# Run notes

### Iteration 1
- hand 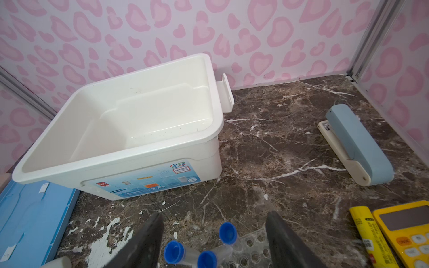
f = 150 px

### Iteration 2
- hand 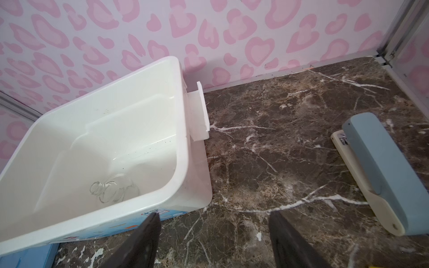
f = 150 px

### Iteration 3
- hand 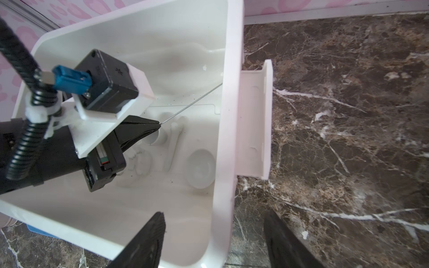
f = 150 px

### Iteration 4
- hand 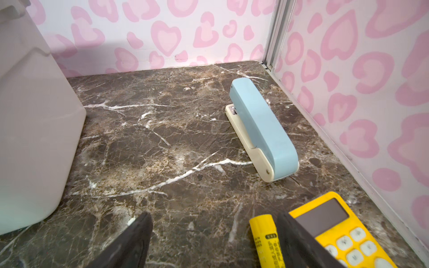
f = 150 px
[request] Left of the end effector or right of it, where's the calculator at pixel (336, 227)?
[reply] Right
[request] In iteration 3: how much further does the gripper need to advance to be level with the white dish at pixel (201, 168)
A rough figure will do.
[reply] ~15 centimetres
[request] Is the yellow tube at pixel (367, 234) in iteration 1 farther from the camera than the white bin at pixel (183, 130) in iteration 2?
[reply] Yes
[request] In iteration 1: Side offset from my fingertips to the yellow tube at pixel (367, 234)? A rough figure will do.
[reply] Right 23 centimetres
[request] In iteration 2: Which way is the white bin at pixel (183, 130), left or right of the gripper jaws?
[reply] Left
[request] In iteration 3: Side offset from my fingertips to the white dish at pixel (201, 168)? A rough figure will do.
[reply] Left 2 centimetres
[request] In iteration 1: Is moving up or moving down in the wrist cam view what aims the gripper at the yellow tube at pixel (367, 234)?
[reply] Down
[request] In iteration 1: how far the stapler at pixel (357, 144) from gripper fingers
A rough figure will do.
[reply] ~31 centimetres
